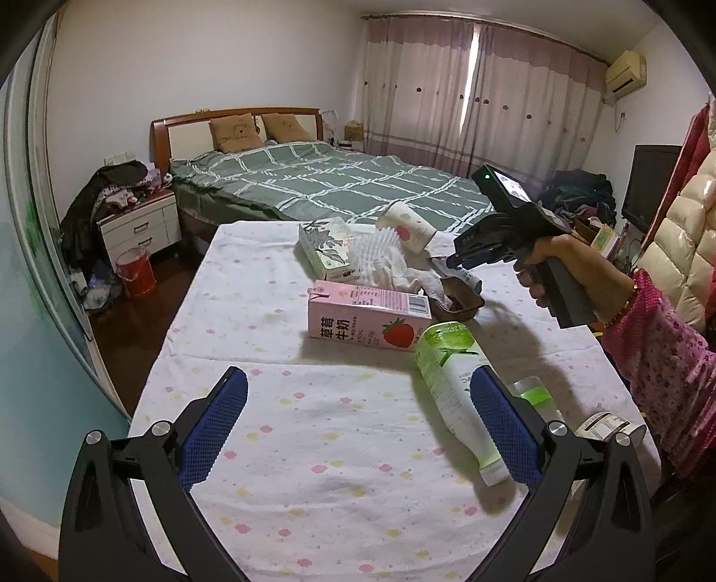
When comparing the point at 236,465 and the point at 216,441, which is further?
the point at 236,465

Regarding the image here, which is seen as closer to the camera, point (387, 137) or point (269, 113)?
point (269, 113)

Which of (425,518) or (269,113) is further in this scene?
(269,113)

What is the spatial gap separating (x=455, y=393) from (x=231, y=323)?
240 mm

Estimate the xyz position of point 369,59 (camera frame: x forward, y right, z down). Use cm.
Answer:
(252.1, 16.4, -296.9)

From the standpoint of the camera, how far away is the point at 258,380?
0.234m

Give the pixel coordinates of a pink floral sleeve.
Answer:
(662,354)

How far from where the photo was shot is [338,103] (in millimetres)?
2845

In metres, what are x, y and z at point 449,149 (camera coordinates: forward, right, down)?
(2.675, 1.045, -1.645)

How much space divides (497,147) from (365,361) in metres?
3.076

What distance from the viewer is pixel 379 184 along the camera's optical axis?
1.521 metres

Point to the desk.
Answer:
(313, 448)

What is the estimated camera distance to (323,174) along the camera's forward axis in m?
1.612

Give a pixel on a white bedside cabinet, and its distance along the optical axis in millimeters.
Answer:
[141, 228], 1317 millimeters

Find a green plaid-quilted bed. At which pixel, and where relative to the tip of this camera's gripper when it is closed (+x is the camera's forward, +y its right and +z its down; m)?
[331, 184], offset (1.311, -0.136, -0.650)

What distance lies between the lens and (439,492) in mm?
164

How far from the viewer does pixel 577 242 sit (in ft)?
0.684

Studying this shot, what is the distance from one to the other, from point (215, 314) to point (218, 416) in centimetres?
24.5

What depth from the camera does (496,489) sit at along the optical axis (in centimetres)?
16.3

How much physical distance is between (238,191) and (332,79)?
96.13 inches

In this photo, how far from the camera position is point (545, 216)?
0.721 ft
